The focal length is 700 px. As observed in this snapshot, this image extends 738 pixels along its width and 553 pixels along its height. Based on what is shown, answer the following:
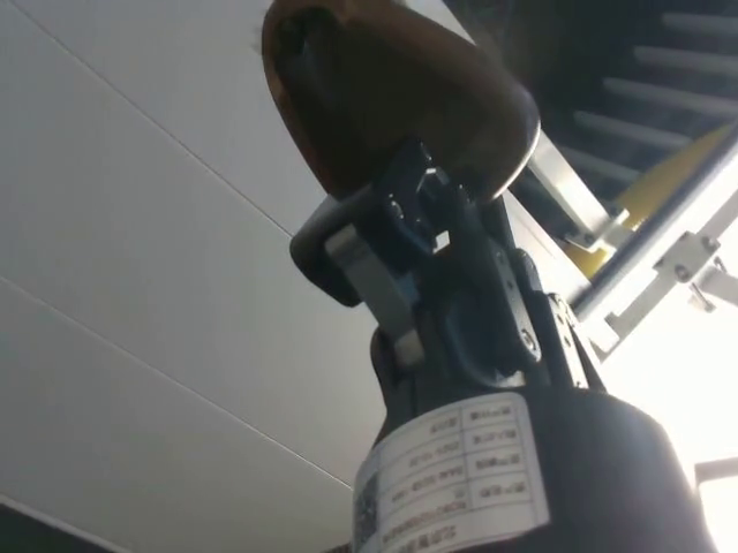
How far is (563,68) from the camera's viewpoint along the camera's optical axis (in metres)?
3.128

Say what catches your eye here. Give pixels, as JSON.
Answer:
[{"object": "cup", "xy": [392, 93]}]

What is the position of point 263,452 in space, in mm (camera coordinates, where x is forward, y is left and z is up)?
(1681, 258, -391)

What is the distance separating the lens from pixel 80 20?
122.5cm

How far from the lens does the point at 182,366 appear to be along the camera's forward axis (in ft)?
5.005

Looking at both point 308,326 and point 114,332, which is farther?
point 308,326

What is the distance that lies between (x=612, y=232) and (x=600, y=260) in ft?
0.348

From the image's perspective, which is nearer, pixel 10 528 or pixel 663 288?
pixel 10 528

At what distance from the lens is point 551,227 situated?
8.262ft

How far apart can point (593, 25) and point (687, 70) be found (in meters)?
0.542

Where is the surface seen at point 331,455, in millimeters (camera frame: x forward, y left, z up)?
(1771, 101, -421)

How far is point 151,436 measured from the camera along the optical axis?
155.0 cm

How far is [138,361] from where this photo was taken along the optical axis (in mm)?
1482

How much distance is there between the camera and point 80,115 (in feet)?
4.191

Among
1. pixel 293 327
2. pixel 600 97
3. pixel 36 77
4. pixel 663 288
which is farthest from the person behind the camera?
pixel 600 97

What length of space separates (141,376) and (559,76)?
7.849 ft

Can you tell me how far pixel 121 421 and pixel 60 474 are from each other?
6.46 inches

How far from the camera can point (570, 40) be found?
10.148 feet
